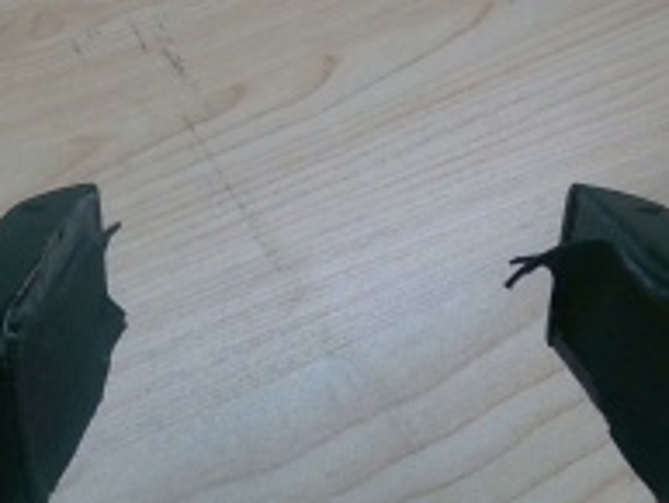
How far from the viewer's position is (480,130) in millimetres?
233

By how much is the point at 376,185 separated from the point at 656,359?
13.6cm

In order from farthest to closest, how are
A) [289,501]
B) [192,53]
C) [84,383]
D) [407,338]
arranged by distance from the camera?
[192,53]
[407,338]
[289,501]
[84,383]

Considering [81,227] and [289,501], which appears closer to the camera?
[81,227]

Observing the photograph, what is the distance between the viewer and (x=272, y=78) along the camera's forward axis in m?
0.239

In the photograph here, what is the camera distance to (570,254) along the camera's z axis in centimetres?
10.3

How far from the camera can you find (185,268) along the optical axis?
195mm

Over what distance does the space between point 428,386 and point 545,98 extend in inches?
4.35

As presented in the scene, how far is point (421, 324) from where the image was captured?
0.192 metres

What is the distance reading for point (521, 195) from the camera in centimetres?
21.9

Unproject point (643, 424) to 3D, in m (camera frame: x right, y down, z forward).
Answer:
(0.035, 0.020, 0.089)

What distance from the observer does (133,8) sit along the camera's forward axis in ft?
0.829

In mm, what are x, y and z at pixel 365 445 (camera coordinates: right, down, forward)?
(7, 44, 172)

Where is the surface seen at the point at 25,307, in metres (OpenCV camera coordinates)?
(-0.032, 0.006, 0.075)

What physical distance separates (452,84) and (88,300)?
17.5 cm

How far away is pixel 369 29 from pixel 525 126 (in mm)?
63

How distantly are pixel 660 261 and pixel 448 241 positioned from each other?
0.119 metres

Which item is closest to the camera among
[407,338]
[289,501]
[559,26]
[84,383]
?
[84,383]

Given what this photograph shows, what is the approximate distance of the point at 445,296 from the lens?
7.76 inches

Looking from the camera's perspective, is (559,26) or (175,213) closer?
(175,213)

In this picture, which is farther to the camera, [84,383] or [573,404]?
[573,404]

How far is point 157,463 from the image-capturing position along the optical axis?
6.50 inches
